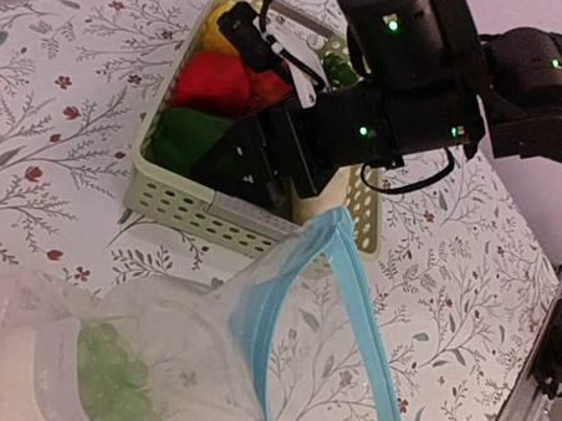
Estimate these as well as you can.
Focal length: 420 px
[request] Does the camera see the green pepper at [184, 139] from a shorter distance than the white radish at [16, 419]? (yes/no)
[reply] no
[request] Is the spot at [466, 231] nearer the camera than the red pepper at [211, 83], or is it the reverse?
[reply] the red pepper at [211, 83]
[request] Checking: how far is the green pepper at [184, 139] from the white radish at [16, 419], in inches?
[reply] around 9.6 inches
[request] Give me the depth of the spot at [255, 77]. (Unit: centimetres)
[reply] around 38.2 centimetres
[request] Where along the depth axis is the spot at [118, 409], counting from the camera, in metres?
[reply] around 0.252 metres
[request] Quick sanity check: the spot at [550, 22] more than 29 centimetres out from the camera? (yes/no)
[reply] yes
